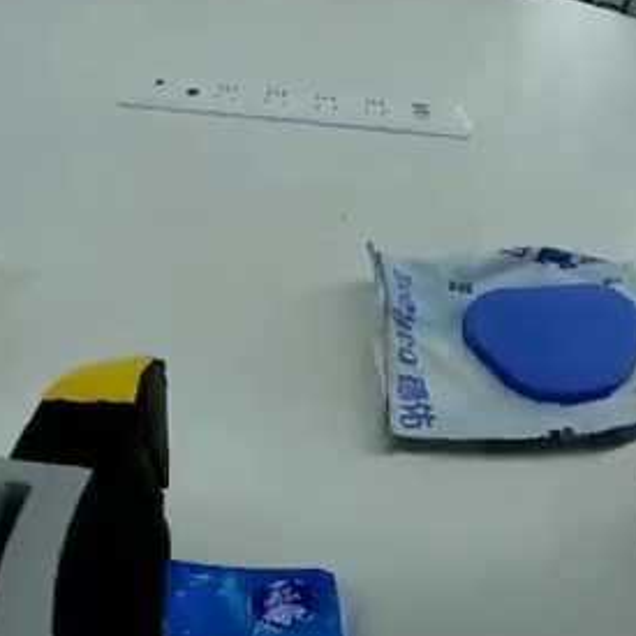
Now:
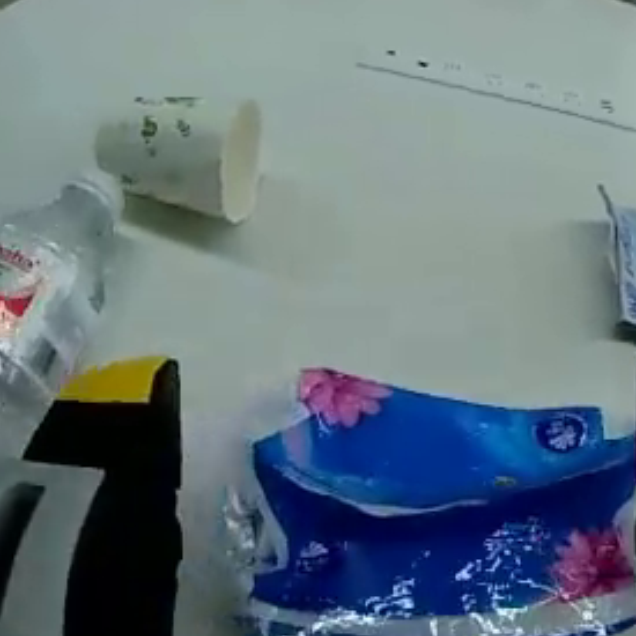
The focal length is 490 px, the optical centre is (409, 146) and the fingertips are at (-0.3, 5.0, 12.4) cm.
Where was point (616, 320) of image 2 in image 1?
[386, 432]
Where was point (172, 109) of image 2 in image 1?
out of view
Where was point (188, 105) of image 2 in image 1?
out of view
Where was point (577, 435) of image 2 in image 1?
[304, 608]
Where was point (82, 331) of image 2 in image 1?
out of view
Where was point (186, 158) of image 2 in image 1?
out of view
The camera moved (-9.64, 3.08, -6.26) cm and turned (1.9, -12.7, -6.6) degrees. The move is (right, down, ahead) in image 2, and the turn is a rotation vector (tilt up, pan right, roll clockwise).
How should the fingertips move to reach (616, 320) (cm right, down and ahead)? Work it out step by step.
Match in image 1: (386, 432)
Lens distortion: too large to triangulate
Depth by eye ≈ 24.9 cm
Right of the camera ≈ 11.8 cm
Down from the camera ≈ 9.9 cm
From the fingertips = (right, down, depth) - fingertips = (11.8, 9.9, 24.9) - (-0.3, 5.0, 12.4) = (12.1, 4.9, 12.5) cm
Is that point where the fingertips would close? no
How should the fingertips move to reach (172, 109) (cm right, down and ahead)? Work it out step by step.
Match in image 1: out of view, so can't triangulate
Depth by eye ≈ 22.7 cm
Right of the camera ≈ -12.0 cm
Down from the camera ≈ -1.9 cm
From the fingertips = (right, down, depth) - fingertips = (-12.0, -1.9, 22.7) - (-0.3, 5.0, 12.4) = (-11.7, -6.9, 10.3) cm
Is that point where the fingertips would close? no
